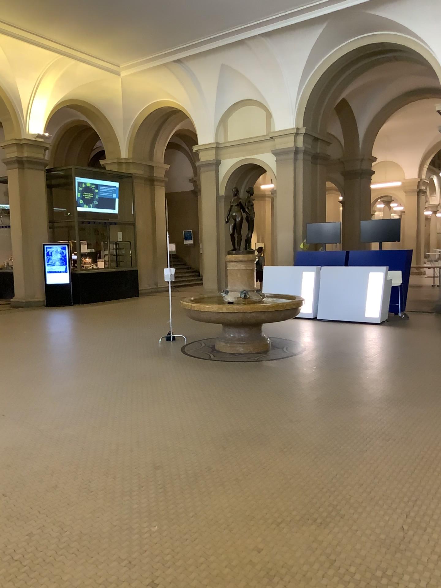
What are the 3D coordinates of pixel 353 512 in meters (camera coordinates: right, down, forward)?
(0.80, 1.34, 2.91)

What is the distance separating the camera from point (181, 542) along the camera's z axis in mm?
2654

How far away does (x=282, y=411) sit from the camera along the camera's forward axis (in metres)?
4.69

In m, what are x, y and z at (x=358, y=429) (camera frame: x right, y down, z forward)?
(1.19, 1.22, 4.19)

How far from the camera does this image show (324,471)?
345 cm

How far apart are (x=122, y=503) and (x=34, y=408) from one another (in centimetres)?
211

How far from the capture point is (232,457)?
371cm

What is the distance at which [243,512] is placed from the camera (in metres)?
2.93

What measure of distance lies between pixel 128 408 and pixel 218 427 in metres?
1.02

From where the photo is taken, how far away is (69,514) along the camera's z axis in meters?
2.94

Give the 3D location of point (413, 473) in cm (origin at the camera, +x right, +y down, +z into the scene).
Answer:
(134, 128, 338)

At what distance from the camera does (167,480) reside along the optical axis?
11.0ft

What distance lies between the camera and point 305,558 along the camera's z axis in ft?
8.21

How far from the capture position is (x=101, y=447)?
12.8 feet
